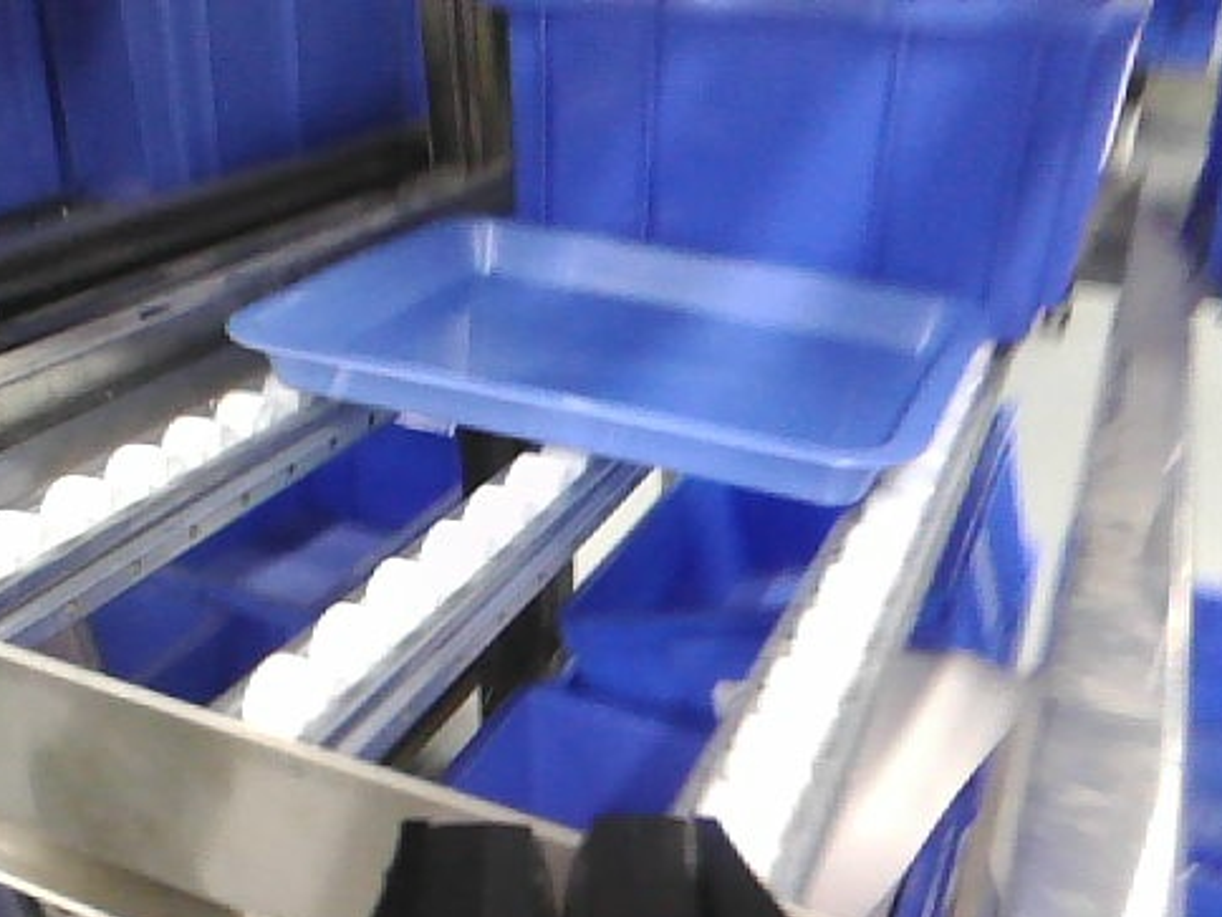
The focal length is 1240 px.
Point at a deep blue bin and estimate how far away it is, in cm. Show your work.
Location: (915, 140)
Endpoints: (518, 167), (1099, 167)
Size in the image = 1099 - 518 = 581 px
True size ≈ 32.9 cm
Distance = focal length * true size / size in the image = 1240 * 32.9 / 581 = 70.2 cm
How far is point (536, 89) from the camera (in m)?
0.739
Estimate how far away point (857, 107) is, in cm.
66.9
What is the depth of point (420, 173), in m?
1.035
